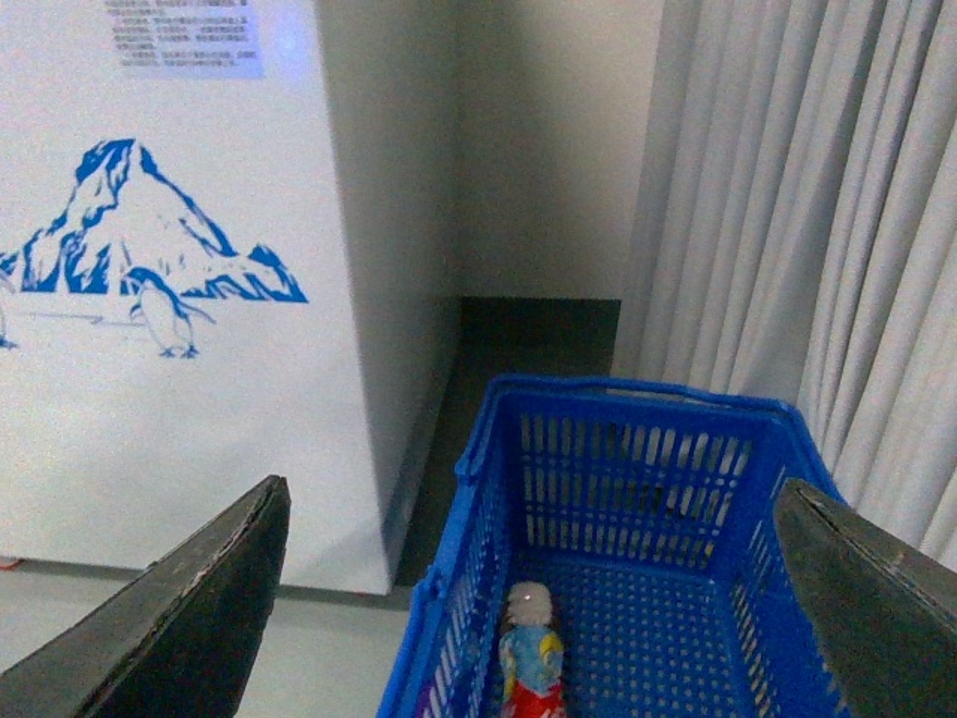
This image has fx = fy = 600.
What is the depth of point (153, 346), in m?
0.47
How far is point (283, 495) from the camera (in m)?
0.09
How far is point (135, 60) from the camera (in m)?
0.36
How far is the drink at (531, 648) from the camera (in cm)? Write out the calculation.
Real span ≈ 6.4 cm
Edges: (499, 650), (562, 648)
Apparent span = √((562 - 499)² + (650 - 648)²) = 63 px
Distance from the camera = focal length · real span / apparent span = 600 · 6.4 / 63 = 61.0 cm
